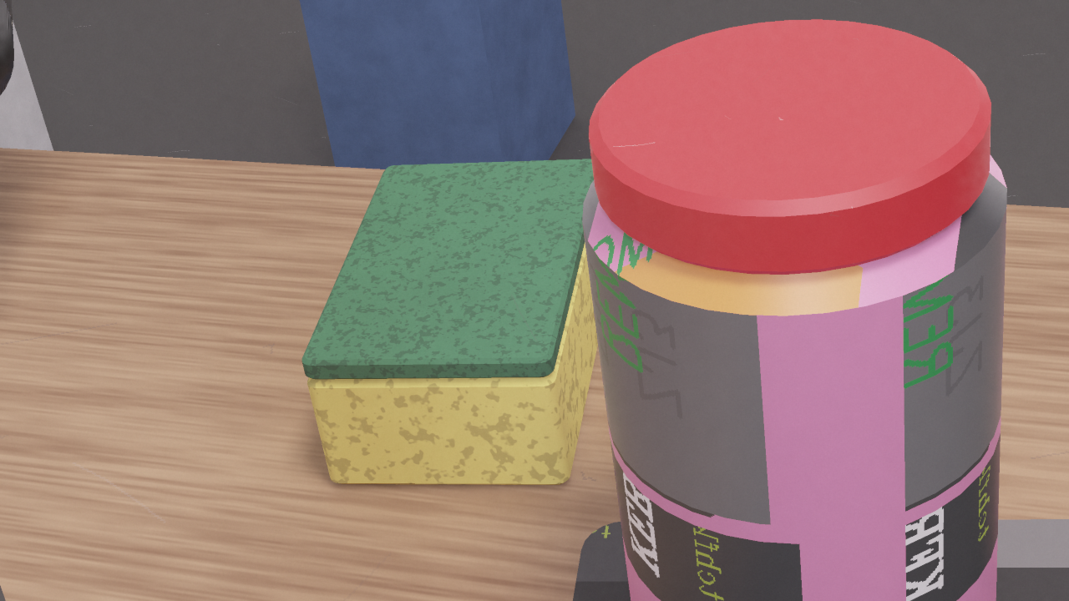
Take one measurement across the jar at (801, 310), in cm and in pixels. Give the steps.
True size ≈ 7.6 cm
Edges: (594, 310), (1003, 310)
Apparent size = 1003 - 594 = 409 px
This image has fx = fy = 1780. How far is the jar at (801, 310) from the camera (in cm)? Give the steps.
Depth = focal length × true size / apparent size = 1780 × 7.6 / 409 = 33.1 cm
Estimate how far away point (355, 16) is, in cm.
202.8
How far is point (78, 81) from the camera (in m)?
2.61
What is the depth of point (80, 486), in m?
0.47
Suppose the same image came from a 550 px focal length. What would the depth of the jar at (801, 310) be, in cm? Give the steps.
Depth = focal length × true size / apparent size = 550 × 7.6 / 409 = 10.2 cm
